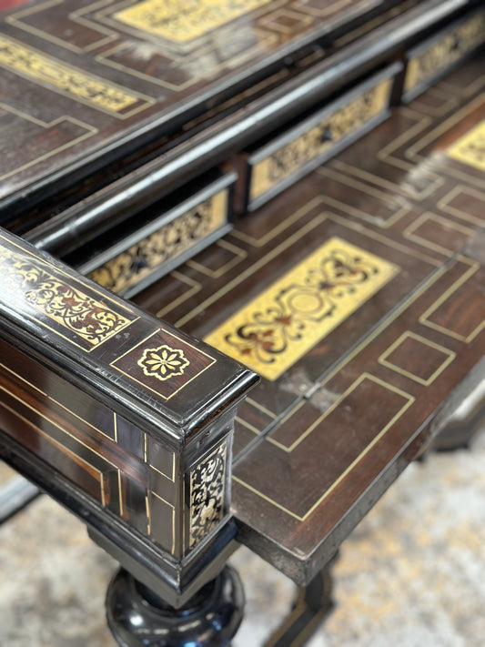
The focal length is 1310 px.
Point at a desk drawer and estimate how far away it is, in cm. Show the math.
Location: (161, 238)
Opposite edges: (92, 278), (234, 180)
Apparent span = sqrt((234 - 92)^2 + (278 - 180)^2) = 173 px
Physical span: about 17.4 cm
Depth = focal length * physical span / apparent span = 1310 * 17.4 / 173 = 131.8 cm
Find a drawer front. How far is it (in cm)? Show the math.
Location: (317, 137)
Opposite edges: (246, 199), (399, 68)
Apparent span = sqrt((399 - 246)^2 + (199 - 68)^2) = 201 px
Physical span: about 22.8 cm
Depth = focal length * physical span / apparent span = 1310 * 22.8 / 201 = 148.6 cm
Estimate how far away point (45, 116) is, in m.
1.299
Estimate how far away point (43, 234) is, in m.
1.193
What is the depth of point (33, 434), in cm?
116.1
